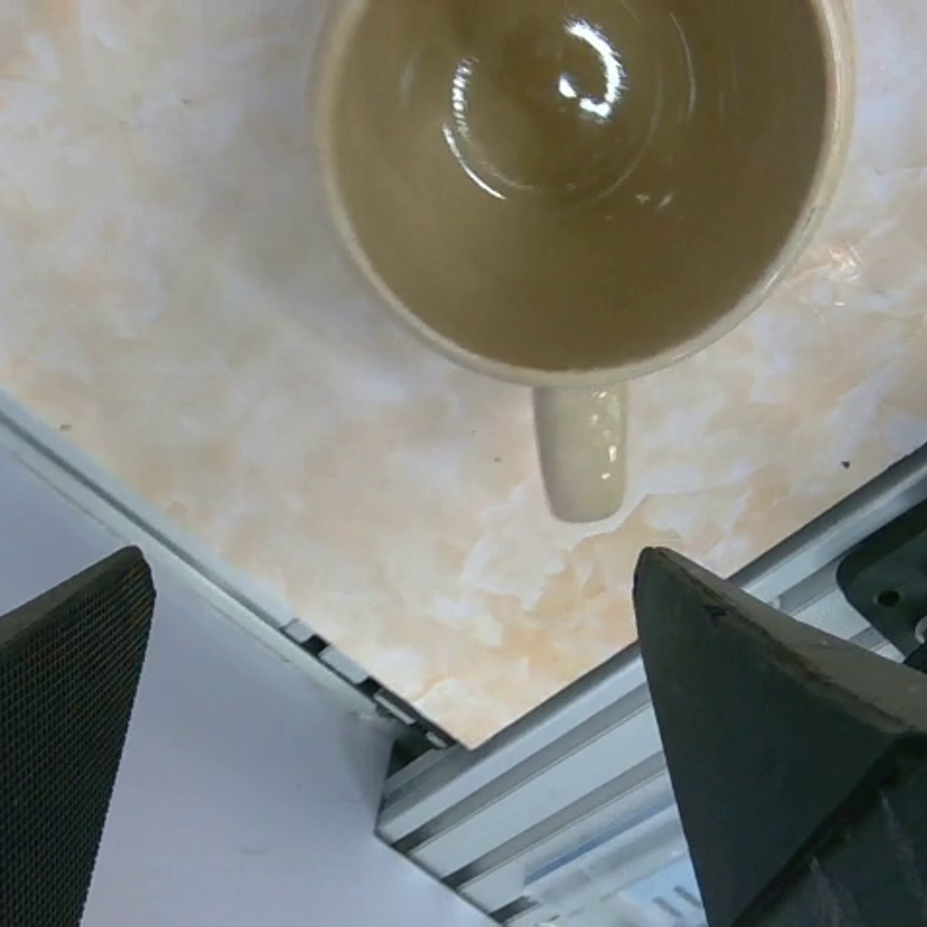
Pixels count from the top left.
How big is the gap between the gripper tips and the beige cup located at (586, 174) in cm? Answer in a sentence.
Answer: The straight-line distance between the gripper tips and the beige cup located at (586, 174) is 12.2 centimetres.
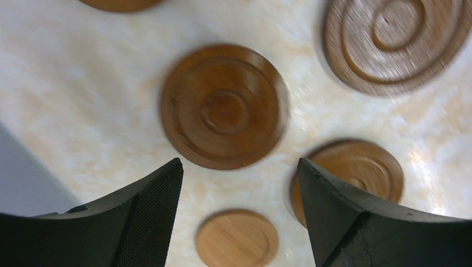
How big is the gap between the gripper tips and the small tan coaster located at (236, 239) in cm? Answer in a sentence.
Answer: The straight-line distance between the gripper tips and the small tan coaster located at (236, 239) is 14.3 centimetres.
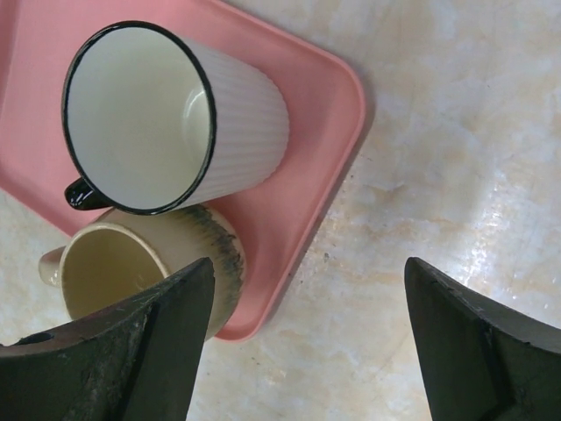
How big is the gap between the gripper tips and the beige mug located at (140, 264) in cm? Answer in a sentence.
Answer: The straight-line distance between the gripper tips and the beige mug located at (140, 264) is 15.0 centimetres.
